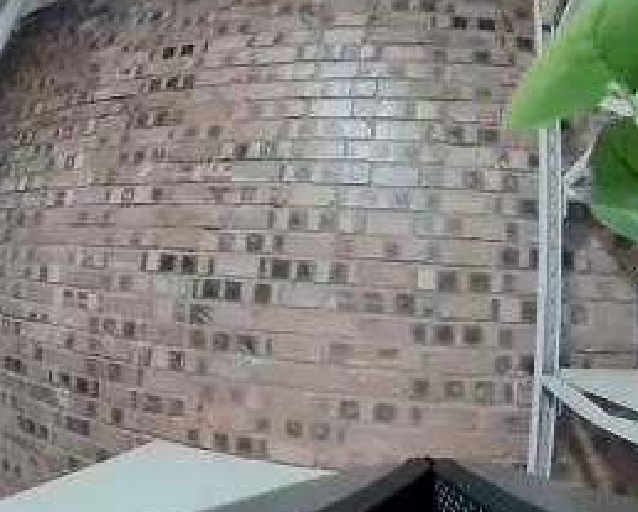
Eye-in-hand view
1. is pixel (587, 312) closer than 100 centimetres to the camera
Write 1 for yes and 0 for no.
1
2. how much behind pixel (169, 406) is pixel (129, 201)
15.3 centimetres
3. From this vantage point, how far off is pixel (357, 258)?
85.7 centimetres
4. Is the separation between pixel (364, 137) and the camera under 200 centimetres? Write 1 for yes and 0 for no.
1
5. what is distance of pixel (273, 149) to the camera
97.7 centimetres
